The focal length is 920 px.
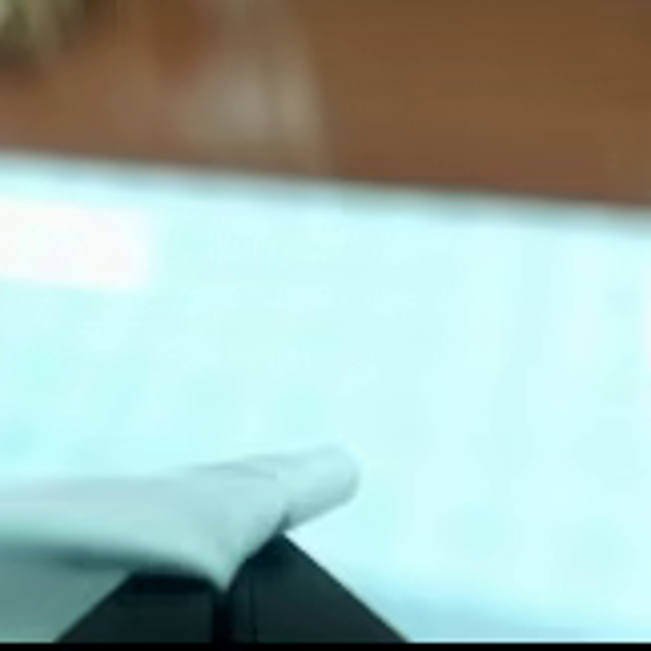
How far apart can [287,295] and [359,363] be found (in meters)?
0.090

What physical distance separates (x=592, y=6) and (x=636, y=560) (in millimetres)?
526

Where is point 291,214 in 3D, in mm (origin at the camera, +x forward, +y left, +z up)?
(814, 30, 97)

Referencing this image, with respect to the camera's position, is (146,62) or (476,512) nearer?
(476,512)

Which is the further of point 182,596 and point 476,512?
point 476,512

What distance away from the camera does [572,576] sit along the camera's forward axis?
2.093 ft

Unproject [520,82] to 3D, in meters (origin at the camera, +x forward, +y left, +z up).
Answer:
(0.864, -0.173, 0.219)

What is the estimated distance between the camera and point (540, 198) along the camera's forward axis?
801 mm

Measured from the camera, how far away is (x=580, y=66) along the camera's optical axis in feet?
2.847

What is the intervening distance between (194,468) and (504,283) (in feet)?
0.953

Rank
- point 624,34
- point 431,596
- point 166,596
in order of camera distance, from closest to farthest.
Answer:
point 166,596 → point 431,596 → point 624,34

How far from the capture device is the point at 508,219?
2.619 ft

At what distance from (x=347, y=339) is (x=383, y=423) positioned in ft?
0.261

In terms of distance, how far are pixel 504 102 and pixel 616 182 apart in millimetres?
127

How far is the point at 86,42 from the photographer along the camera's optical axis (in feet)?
3.075

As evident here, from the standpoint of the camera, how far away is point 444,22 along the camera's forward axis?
910mm

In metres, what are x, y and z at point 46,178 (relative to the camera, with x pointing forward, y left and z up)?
(0.848, 0.262, 0.139)

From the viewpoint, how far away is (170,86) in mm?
897

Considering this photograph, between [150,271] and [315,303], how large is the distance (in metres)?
0.149

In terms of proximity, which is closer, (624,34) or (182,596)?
(182,596)

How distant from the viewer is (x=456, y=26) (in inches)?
35.70

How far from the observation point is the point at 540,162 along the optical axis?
81.7 cm

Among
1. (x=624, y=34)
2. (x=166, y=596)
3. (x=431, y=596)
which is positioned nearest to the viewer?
(x=166, y=596)
